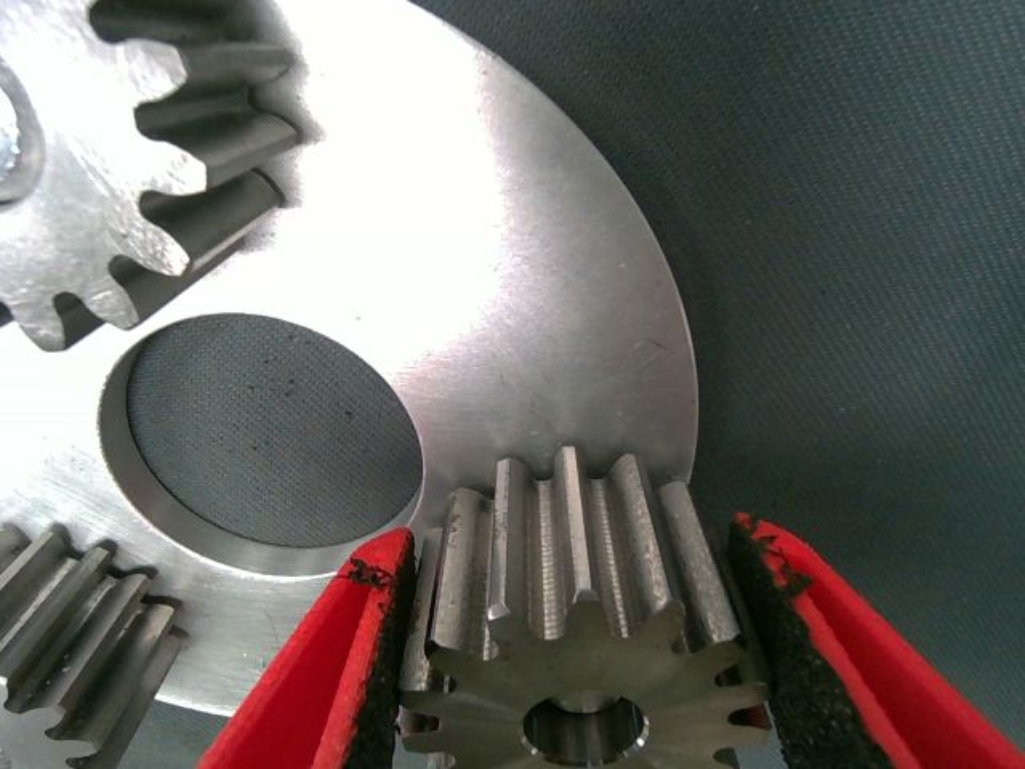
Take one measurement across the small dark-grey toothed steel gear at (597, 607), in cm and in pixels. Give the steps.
Actual size ≈ 4.0 cm
Endpoints: (415, 607), (731, 607)
Size in pixels = 731 - 415 = 316 px
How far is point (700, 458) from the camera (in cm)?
10.4
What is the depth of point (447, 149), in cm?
7.6
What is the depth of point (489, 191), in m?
0.079
